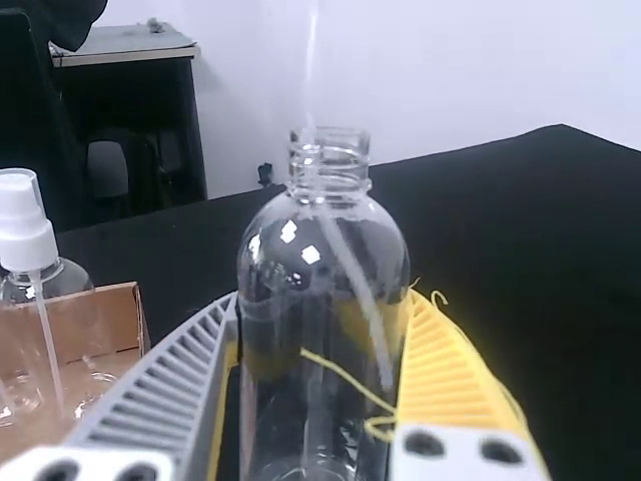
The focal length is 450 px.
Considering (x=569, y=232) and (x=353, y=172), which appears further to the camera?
(x=569, y=232)

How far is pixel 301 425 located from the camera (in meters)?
0.111

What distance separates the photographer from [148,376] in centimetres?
9.6

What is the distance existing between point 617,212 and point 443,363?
51.0cm

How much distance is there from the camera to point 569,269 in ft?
1.334

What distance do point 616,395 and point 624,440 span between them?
3.5 cm

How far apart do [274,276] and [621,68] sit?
841 millimetres

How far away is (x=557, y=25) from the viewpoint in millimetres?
757

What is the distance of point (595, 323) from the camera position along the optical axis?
1.123 ft

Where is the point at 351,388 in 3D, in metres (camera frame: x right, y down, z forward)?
(0.010, 0.036, 0.107)

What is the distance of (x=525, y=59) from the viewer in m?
0.807

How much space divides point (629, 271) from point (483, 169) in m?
0.253

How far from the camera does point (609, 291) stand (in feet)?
1.236

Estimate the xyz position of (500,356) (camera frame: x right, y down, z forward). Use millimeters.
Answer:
(132, 84, 315)

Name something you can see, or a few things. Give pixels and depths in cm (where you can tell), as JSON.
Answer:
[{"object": "bottle", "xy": [321, 300], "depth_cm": 10.1}, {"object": "thin dip tube", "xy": [307, 90]}]

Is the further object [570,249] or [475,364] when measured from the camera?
[570,249]

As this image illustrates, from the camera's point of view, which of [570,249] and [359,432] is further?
[570,249]

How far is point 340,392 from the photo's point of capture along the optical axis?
0.352 ft
